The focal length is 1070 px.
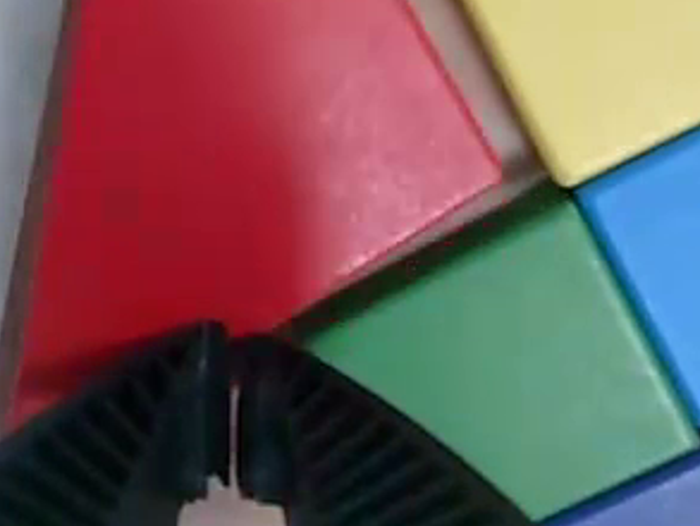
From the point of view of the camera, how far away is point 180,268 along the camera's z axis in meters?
0.120

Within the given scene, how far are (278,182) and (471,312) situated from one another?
2.6 centimetres

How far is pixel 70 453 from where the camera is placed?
10.2 cm

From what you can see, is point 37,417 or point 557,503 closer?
point 37,417

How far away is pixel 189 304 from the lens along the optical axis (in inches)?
4.79

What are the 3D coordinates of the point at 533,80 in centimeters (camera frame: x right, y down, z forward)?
(1.9, -1.9, 11.1)

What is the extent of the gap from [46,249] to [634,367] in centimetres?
6.8

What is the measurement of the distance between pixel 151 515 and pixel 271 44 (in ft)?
0.160

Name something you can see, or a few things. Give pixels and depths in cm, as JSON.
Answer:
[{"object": "large red triangle", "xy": [232, 113], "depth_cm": 11.3}, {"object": "green square", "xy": [505, 355], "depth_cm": 12.5}]

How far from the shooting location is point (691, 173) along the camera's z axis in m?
0.116

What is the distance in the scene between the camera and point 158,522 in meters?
0.111

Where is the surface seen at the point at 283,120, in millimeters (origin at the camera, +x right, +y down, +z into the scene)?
(-7, -15, 114)

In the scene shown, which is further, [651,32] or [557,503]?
[557,503]

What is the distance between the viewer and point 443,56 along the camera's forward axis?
0.116m

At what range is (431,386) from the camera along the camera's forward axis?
12.6 cm

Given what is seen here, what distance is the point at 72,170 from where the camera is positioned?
0.378ft
